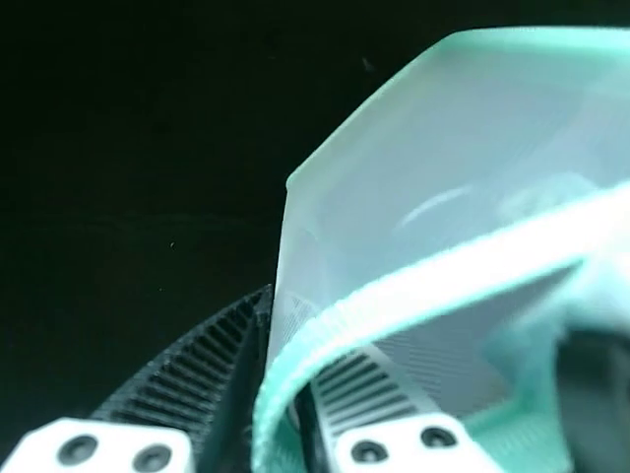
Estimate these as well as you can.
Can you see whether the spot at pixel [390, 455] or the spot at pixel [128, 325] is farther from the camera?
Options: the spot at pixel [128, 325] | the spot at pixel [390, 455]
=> the spot at pixel [128, 325]
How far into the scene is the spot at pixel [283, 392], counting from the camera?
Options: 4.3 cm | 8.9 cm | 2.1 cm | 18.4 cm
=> 8.9 cm
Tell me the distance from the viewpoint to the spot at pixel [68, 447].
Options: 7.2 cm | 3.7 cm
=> 7.2 cm
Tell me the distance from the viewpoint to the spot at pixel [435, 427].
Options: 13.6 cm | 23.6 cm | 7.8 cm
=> 7.8 cm
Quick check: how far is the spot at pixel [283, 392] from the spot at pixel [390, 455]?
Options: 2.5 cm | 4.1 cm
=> 2.5 cm
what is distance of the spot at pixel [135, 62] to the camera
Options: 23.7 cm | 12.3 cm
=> 23.7 cm
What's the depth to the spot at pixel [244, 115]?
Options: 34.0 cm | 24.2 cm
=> 24.2 cm
